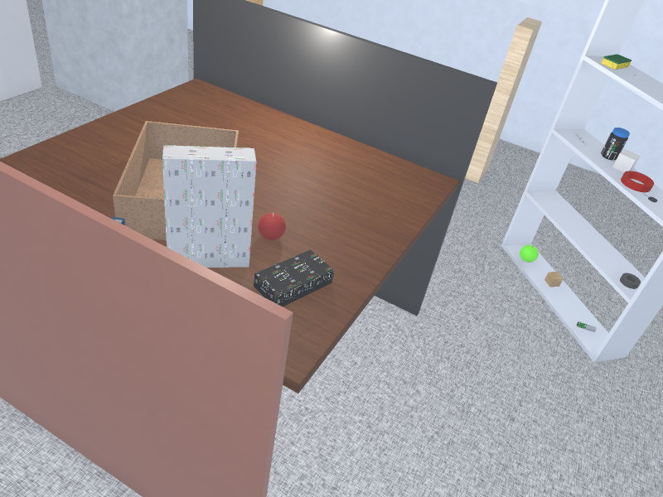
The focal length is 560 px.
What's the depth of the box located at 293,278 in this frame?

4.2 ft

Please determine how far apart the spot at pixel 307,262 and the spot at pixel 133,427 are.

1.8 ft

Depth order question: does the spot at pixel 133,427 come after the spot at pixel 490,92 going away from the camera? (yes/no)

no

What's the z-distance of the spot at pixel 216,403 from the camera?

3.5 ft

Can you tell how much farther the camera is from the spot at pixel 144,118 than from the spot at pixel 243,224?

1.9 ft

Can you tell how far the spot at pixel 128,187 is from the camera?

4.6 ft

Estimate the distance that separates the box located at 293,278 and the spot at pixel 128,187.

1.6 ft

